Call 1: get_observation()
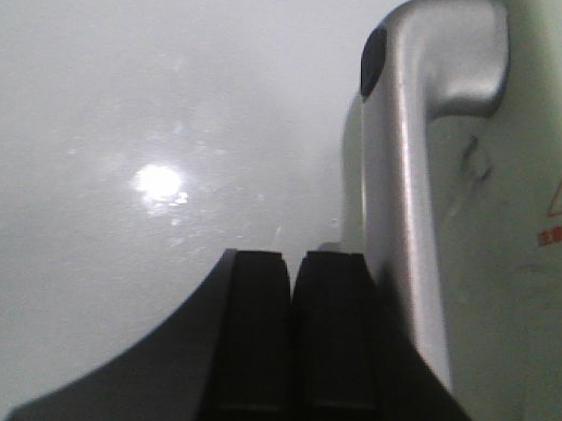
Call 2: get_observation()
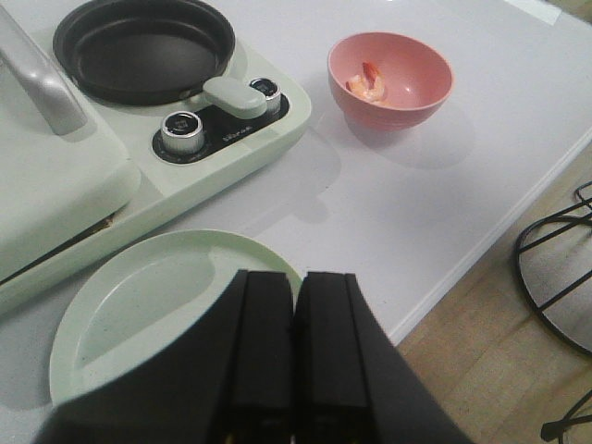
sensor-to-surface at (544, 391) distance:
1169 millimetres
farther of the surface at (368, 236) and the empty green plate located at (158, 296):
the surface at (368, 236)
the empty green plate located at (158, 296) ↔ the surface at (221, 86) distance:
177 millimetres
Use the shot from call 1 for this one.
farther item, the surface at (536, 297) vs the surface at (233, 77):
the surface at (233, 77)
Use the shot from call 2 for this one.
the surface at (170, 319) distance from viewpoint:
345 millimetres
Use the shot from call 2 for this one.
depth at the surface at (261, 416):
71 millimetres
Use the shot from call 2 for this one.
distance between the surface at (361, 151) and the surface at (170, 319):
259 millimetres
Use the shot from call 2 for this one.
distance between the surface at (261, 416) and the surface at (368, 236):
355 millimetres
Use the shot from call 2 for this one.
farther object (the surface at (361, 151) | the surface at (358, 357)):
the surface at (361, 151)
